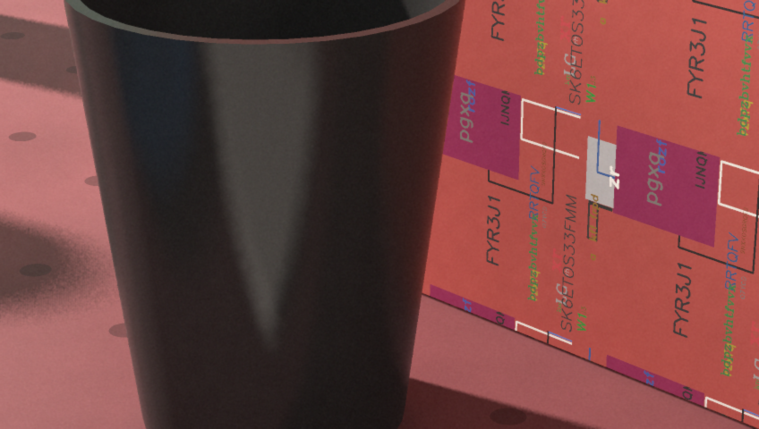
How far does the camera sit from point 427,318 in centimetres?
58.1

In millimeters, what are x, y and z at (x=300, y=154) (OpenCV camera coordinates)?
(-17, -13, 464)

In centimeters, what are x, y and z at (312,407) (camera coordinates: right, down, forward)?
(-1.5, 4.4, 49.7)

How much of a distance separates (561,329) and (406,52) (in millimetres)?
121

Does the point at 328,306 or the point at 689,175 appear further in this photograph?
the point at 689,175

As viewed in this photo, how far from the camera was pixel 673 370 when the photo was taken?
21.14 inches

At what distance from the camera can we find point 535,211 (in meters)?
0.556

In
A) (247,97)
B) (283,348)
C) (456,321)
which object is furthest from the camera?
(456,321)

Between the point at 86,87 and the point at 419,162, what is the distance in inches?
2.96

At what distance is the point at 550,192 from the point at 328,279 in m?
0.089

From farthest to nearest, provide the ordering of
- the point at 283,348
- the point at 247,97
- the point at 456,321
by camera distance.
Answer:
the point at 456,321 → the point at 283,348 → the point at 247,97

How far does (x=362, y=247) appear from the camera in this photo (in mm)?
482

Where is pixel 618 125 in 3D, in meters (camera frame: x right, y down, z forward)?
(0.057, -0.021, 0.528)

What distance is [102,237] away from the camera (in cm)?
63.2

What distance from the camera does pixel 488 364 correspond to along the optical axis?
1.825 ft

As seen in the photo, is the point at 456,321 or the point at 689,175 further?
the point at 456,321

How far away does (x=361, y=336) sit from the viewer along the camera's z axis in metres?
0.494

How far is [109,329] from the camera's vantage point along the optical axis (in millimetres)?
575

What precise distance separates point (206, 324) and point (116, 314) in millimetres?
102

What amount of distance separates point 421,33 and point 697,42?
7.4 cm

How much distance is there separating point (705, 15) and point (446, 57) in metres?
0.064

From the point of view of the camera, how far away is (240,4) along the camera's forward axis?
53.5 centimetres

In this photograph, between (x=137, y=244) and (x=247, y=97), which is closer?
(x=247, y=97)
